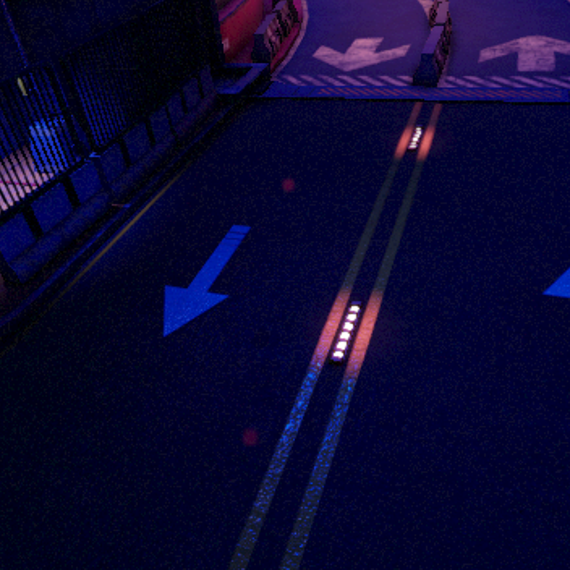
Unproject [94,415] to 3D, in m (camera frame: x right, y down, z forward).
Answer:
(-2.42, 1.66, 6.50)

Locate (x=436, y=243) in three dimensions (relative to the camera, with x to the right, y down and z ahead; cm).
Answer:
(248, -67, 859)

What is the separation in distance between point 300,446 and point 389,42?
15.4 metres

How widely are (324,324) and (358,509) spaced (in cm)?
273

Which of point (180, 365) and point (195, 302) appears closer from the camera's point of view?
point (180, 365)

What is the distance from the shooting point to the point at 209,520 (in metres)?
5.30

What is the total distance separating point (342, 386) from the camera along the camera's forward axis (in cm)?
650

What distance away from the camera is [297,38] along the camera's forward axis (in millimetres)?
18902

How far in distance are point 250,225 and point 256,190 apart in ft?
4.28

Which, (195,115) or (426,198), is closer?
(426,198)

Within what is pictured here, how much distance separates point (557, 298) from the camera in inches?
289

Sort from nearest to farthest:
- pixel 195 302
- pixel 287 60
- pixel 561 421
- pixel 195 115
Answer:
pixel 561 421, pixel 195 302, pixel 195 115, pixel 287 60

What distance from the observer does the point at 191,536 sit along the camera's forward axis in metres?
5.19

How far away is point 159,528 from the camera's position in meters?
5.28

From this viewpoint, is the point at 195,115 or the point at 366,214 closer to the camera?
the point at 366,214

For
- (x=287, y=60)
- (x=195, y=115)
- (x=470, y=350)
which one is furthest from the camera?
(x=287, y=60)

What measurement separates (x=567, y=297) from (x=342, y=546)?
15.6 feet

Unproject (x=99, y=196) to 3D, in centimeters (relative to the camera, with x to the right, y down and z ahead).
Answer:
(-357, -168, 988)

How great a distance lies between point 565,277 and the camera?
7.66 metres

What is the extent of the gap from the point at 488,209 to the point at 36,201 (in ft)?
25.4

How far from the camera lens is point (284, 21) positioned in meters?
18.4

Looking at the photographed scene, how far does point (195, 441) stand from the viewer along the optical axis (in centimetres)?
607

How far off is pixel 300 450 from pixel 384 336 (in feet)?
6.86
